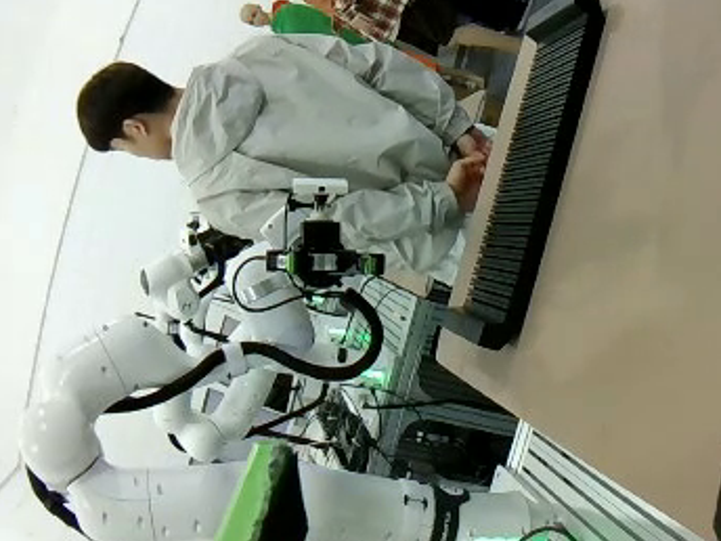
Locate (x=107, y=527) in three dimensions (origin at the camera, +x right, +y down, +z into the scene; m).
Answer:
(-0.340, 0.334, 0.921)

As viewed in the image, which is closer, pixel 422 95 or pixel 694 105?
pixel 694 105

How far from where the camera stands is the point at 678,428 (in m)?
0.542

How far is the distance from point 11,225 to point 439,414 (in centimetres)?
386.2

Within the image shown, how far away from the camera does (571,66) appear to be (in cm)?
91.3

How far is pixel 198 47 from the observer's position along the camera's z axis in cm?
498.1

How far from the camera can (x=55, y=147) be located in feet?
15.970

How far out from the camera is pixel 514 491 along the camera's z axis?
3.565 feet

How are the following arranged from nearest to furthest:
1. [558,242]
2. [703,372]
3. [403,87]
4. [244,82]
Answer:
[703,372], [558,242], [244,82], [403,87]

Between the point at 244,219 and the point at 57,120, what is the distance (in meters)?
3.858

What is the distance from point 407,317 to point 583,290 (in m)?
1.458

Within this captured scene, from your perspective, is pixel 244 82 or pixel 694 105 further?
pixel 244 82

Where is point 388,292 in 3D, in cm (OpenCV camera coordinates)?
(9.2, 7.4, 251.2)

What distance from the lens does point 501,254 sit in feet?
3.215

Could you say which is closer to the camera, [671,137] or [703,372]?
[703,372]

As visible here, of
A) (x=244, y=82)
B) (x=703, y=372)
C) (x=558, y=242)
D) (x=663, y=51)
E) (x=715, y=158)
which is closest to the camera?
(x=703, y=372)

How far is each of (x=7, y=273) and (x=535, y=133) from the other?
15.714ft

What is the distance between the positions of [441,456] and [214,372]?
1407 millimetres

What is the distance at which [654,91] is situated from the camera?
72.1 cm

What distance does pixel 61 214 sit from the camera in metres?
4.958

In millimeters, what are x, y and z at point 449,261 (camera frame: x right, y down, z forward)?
(196, -21, 1666)

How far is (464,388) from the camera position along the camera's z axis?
2.218m

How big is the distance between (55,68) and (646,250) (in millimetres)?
4954
